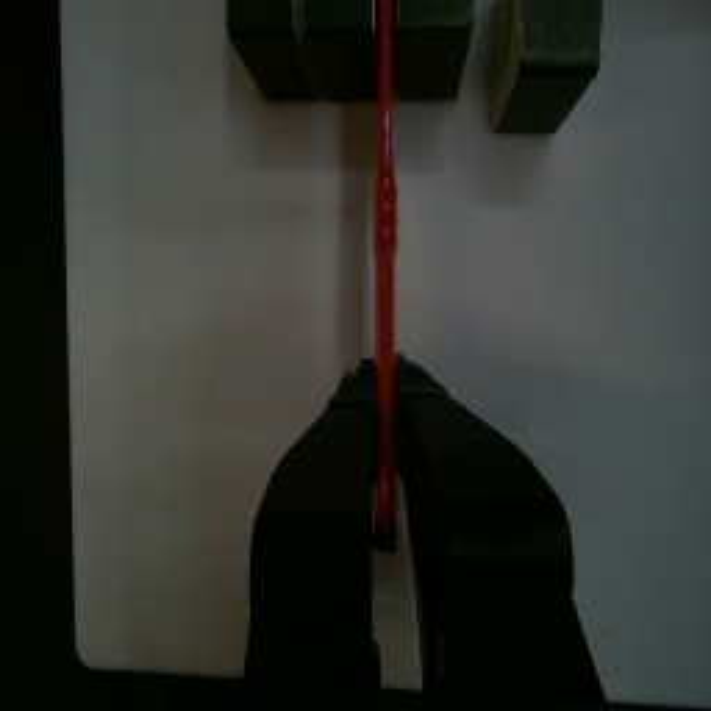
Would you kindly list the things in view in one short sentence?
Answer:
A black gripper, a thin red stick-like object, and several dark green blocks are in view on a white surface.
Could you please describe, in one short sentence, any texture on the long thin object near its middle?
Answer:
It has a short section of bumpy ridges near its middle.
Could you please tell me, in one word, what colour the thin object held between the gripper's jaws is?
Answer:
Red
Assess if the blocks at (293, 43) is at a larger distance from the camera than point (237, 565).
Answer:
no
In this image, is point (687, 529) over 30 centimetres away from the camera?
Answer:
no
